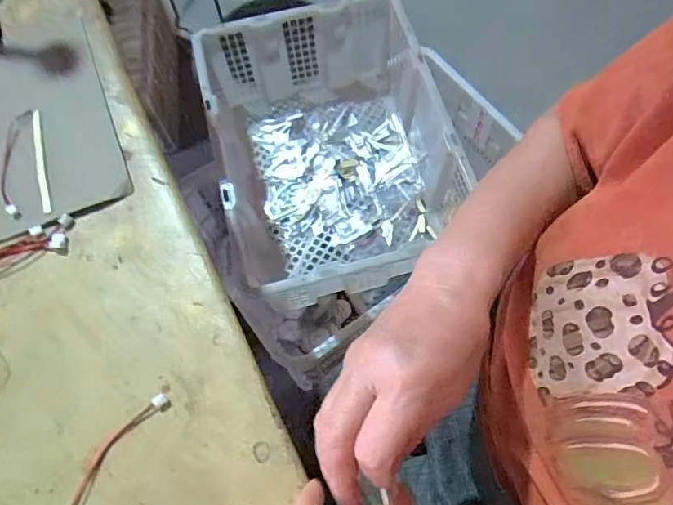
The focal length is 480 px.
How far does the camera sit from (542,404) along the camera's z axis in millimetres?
311

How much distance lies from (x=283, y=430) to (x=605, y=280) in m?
0.222

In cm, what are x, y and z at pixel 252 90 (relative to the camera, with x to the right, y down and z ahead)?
(-15.6, -30.5, 91.5)

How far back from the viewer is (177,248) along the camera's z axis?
1.208 ft

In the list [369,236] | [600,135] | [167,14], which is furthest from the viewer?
[167,14]

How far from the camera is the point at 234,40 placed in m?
0.834

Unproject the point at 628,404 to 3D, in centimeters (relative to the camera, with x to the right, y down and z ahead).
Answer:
(16.1, 8.4, 25.2)

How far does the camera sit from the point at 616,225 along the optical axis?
27.8cm

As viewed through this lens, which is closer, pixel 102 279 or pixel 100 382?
pixel 100 382

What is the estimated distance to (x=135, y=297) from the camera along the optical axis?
35.4cm

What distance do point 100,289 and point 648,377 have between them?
1.185 ft

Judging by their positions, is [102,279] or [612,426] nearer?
[612,426]

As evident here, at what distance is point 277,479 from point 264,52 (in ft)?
2.484

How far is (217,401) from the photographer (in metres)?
0.322

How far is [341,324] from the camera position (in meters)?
0.972

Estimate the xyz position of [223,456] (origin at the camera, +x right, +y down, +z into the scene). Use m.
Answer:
(-0.073, 0.132, 0.308)

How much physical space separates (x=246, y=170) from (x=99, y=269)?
52.8 centimetres

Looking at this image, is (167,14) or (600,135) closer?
(600,135)

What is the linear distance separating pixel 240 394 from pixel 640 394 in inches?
9.51

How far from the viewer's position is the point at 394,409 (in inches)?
9.11

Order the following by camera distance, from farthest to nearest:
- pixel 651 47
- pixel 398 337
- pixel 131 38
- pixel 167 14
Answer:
pixel 167 14 > pixel 131 38 > pixel 651 47 > pixel 398 337

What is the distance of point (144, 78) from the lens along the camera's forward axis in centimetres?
121.8

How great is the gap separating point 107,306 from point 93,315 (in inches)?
0.43
